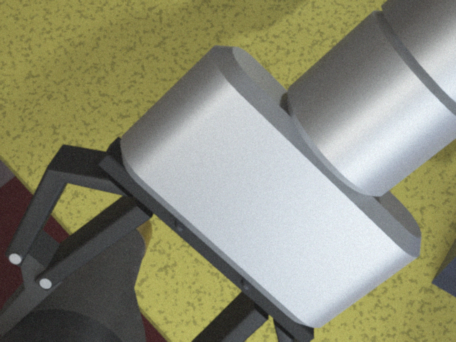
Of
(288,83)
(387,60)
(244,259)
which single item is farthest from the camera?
(288,83)

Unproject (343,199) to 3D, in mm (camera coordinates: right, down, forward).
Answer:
(39, 10, 273)

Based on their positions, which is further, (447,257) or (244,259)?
(447,257)

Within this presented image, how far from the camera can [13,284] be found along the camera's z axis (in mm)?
1516

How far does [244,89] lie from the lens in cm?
26.1

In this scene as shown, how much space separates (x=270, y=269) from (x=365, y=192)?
1.89 inches

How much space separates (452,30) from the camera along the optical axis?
237 millimetres

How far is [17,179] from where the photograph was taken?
160.2 cm

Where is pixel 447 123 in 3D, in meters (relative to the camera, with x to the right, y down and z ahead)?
(0.069, -0.015, 0.250)

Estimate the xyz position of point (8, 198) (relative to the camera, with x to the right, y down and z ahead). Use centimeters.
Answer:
(-43.5, 5.4, 158.5)

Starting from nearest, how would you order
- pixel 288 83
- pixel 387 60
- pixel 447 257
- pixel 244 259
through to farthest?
pixel 387 60
pixel 244 259
pixel 447 257
pixel 288 83

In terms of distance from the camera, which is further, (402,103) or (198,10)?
(198,10)

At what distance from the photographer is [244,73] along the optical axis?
262 millimetres

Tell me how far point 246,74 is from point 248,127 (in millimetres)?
18

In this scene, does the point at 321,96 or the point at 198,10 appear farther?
the point at 198,10

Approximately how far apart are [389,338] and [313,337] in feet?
1.217

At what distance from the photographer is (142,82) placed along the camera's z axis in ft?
2.457

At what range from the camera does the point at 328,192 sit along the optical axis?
27.3cm

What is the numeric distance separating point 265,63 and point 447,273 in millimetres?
260

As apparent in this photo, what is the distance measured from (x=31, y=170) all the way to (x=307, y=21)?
30.0cm

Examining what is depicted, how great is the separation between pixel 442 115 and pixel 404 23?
31 millimetres

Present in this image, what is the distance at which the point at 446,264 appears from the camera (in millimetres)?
642

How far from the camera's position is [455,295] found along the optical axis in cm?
66.9
